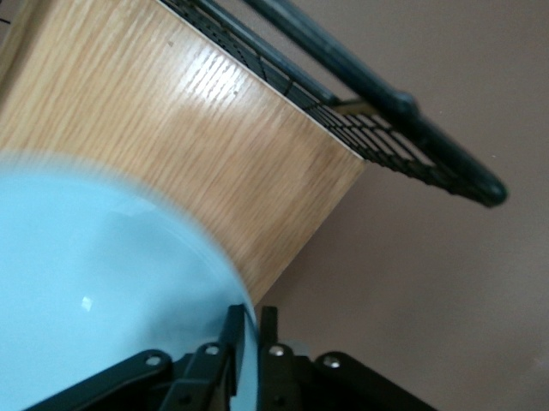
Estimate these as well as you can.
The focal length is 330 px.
1. i need the depth for the spot at pixel (454, 190)
[1] 76 millimetres [2] 37 millimetres [3] 18 millimetres
1
2. i need the depth for the spot at pixel (526, 182)
[1] 145 millimetres [2] 31 millimetres [3] 67 millimetres [4] 316 millimetres
4
3. i need the depth for the spot at pixel (69, 78)
[1] 138 millimetres [2] 408 millimetres [3] 80 millimetres [4] 237 millimetres
1
4. i need the depth for the spot at pixel (58, 146)
[1] 45 millimetres [2] 261 millimetres [3] 145 millimetres [4] 81 millimetres
3
5. i need the depth for the spot at pixel (350, 333)
[1] 353 millimetres [2] 559 millimetres [3] 885 millimetres [4] 223 millimetres
1
6. i need the depth for the spot at pixel (415, 231)
[1] 326 millimetres [2] 1174 millimetres [3] 619 millimetres [4] 2227 millimetres
1
